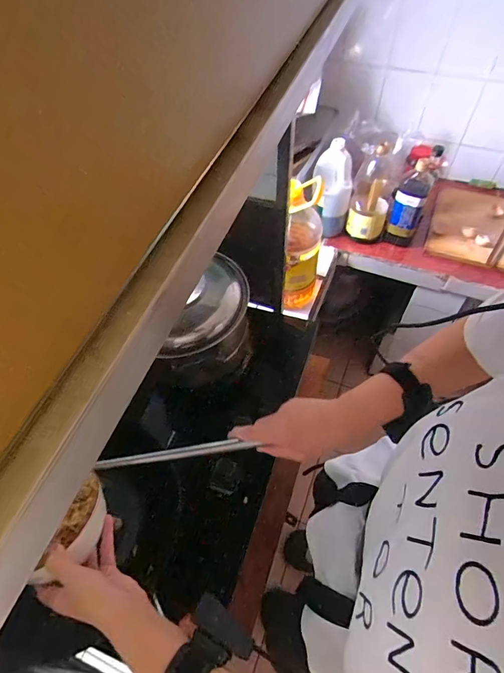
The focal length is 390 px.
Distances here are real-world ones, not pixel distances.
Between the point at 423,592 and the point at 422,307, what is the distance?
106.9cm

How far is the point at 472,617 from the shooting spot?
0.218 meters

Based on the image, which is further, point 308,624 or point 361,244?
point 361,244

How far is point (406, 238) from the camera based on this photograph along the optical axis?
3.760 ft

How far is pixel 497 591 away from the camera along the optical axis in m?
0.212

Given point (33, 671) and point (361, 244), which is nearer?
point (33, 671)

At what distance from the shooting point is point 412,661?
0.242 m

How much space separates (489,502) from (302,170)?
965 millimetres

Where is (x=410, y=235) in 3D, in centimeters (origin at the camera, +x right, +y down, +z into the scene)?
(46.2, -29.4, 114.1)

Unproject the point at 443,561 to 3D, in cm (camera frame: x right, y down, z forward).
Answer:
(12.2, 14.3, 24.9)

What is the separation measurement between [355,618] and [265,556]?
1.095ft

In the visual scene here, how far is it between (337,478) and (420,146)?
1.061 meters

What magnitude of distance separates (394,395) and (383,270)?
2.614ft

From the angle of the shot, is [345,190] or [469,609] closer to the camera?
[469,609]

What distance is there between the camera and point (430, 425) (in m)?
0.320

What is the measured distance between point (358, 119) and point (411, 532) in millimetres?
1205

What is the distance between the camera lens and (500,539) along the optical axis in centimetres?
22.1

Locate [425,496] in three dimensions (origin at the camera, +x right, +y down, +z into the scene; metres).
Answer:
(0.129, 0.119, 0.290)

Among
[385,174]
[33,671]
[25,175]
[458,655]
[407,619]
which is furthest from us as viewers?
[385,174]

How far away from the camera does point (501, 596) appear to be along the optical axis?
20.9 centimetres

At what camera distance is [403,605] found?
26.3cm

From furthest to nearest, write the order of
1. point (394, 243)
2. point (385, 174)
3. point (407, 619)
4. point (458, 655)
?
point (394, 243) > point (385, 174) > point (407, 619) > point (458, 655)

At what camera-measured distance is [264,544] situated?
2.070ft
